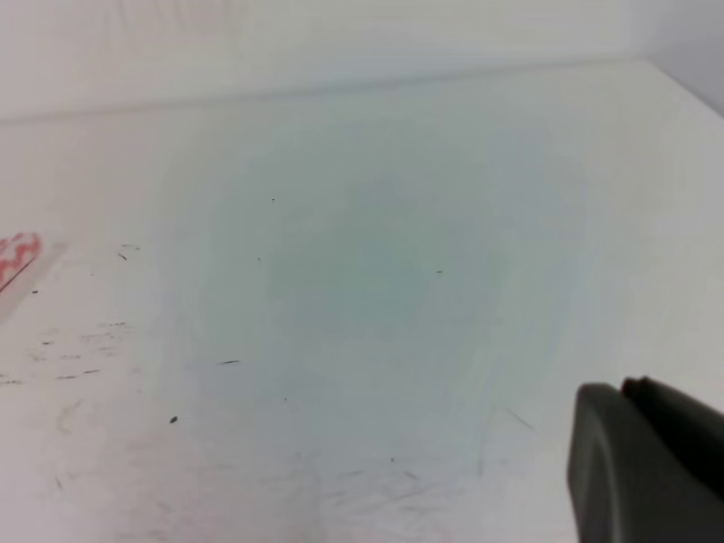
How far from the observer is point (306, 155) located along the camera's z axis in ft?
1.909

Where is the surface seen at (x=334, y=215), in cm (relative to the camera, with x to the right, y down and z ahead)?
(-1.1, -5.5, 49.1)

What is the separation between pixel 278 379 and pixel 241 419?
3.1 cm

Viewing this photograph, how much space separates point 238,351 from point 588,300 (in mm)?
198

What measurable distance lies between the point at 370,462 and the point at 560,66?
1.727 feet

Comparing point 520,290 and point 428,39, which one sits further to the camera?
point 428,39

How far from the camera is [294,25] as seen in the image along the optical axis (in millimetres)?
686

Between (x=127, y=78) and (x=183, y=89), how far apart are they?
6.0 cm

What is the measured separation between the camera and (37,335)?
1.318 feet

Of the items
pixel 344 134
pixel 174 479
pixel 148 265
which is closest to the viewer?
pixel 174 479

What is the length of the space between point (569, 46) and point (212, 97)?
360mm

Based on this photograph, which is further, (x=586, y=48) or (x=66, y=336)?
(x=586, y=48)

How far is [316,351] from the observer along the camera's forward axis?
1.216ft

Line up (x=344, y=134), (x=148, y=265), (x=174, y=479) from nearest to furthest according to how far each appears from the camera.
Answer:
(x=174, y=479) < (x=148, y=265) < (x=344, y=134)

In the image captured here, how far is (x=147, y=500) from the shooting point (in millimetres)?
300

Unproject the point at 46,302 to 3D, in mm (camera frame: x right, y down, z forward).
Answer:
(-186, 7, 428)

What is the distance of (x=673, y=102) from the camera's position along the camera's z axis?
0.610 m

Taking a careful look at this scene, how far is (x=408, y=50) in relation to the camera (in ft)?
2.268

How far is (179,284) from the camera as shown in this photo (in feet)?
1.426

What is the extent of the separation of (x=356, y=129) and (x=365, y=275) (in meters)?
0.234

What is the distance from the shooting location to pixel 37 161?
611 millimetres

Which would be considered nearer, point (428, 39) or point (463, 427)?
point (463, 427)

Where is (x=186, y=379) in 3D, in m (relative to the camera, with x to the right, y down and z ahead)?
(-0.085, 0.046, 0.361)
